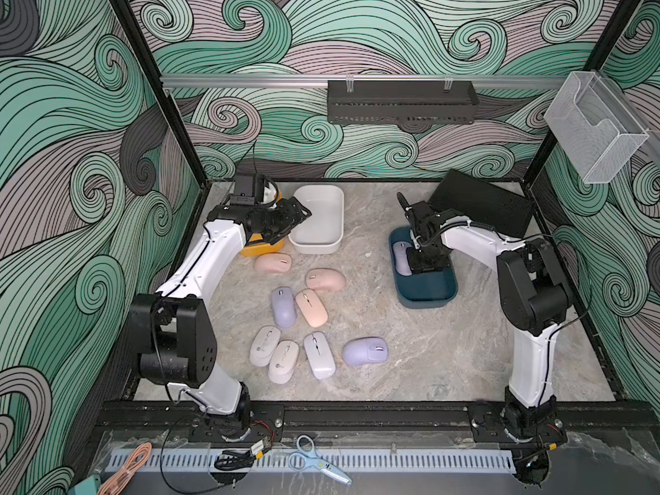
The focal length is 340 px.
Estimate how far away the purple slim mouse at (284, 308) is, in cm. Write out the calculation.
Real size ≈ 10.6 cm
Edges: (284, 287), (284, 328)
Apparent size = 328 − 287 = 41 px
Distance = focal length × real size / apparent size = 340 × 10.6 / 41 = 87.9 cm
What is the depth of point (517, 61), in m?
0.95
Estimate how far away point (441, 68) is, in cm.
96.4
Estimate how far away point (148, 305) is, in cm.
44.4
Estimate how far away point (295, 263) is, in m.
1.01
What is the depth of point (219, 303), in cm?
93.7
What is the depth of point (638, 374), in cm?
81.0
